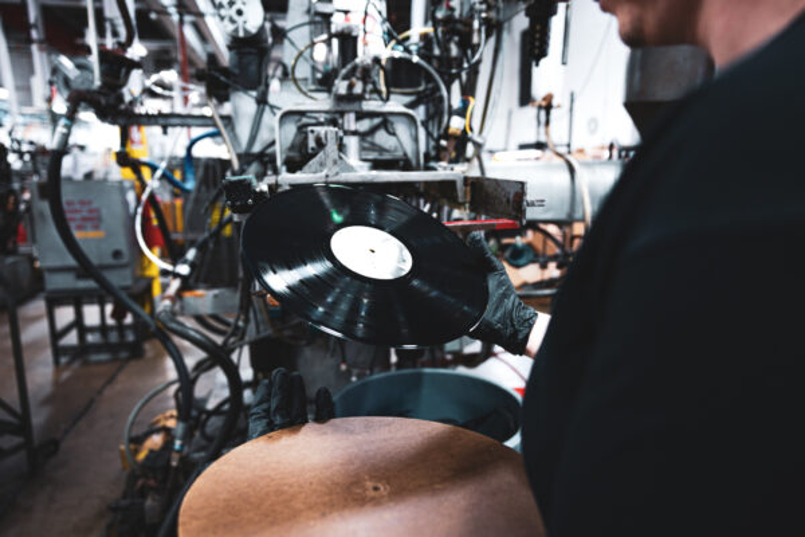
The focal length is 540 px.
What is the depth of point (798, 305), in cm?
26.9
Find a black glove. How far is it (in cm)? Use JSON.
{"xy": [501, 305], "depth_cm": 62.5}
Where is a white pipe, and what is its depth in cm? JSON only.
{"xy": [142, 204], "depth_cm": 123.9}
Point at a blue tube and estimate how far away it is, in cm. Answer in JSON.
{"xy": [189, 160], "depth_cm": 116.9}
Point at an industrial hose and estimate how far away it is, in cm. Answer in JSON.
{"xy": [98, 277], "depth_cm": 106.0}
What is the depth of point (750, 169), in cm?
27.1
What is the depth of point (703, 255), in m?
0.271
